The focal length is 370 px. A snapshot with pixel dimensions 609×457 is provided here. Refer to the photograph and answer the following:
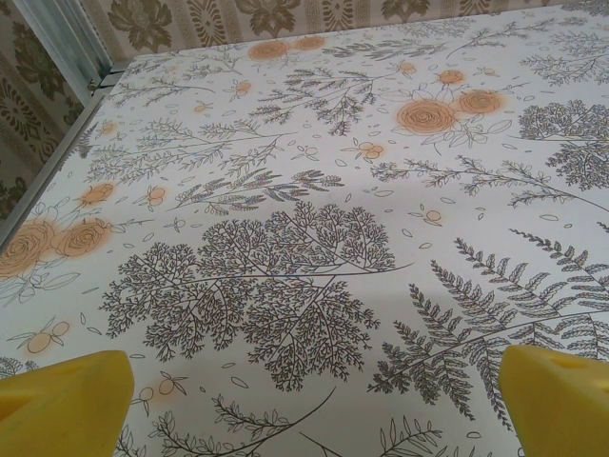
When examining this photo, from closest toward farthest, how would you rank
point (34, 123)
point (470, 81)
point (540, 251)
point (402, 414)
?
1. point (402, 414)
2. point (540, 251)
3. point (470, 81)
4. point (34, 123)

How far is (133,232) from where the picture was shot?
226mm

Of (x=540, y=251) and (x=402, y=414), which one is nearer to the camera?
(x=402, y=414)

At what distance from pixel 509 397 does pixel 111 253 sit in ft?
0.692

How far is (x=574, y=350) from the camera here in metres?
0.151

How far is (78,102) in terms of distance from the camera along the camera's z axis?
418mm

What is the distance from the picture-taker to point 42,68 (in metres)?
0.375

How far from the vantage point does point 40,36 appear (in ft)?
1.218

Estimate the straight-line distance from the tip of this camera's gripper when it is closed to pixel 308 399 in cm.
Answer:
6.9

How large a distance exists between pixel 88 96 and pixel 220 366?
0.398 m

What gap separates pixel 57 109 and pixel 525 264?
45.1 centimetres

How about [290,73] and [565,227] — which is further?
[290,73]

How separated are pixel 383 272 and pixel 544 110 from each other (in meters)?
0.172

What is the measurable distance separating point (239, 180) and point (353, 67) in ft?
0.510

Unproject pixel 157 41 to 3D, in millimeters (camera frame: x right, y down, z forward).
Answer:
(-170, -212, 415)

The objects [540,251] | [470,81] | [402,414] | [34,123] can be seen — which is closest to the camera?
[402,414]

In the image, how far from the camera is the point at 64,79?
402mm

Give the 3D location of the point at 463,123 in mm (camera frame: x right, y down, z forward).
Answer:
(106, -72, 251)

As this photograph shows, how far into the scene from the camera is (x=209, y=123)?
292 mm

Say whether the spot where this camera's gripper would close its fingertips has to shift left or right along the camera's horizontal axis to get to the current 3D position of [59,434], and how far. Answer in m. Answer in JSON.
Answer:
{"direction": "left", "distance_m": 0.048}

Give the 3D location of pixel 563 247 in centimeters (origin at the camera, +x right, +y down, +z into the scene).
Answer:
(12.7, 0.9, 18.2)

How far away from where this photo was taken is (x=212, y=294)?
0.626ft

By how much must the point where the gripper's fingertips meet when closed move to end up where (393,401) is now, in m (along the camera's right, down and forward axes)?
(0.033, 0.035, 0.054)

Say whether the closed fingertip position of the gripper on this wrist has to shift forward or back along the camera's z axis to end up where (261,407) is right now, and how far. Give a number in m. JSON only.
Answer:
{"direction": "forward", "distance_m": 0.059}

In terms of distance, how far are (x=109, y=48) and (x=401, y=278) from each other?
1.411 feet

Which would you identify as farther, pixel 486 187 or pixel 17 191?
pixel 17 191

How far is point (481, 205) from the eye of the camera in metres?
0.205
